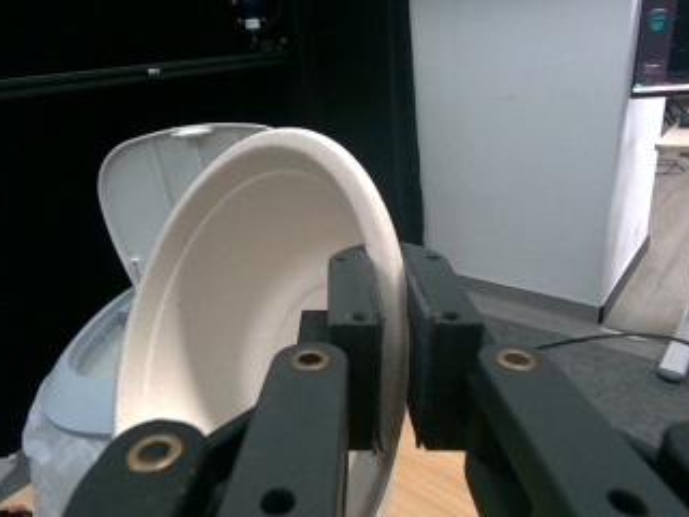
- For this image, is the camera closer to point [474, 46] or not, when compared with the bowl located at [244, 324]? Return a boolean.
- False
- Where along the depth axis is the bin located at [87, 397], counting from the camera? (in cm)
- It's about 26.2 cm away.
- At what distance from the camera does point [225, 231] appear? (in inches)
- The depth is 7.8 in.
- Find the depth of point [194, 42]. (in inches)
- I'd say 50.8 in.
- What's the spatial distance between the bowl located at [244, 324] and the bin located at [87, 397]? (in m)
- I get 0.128 m.
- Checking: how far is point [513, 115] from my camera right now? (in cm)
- Somewhere near 165.7 cm.
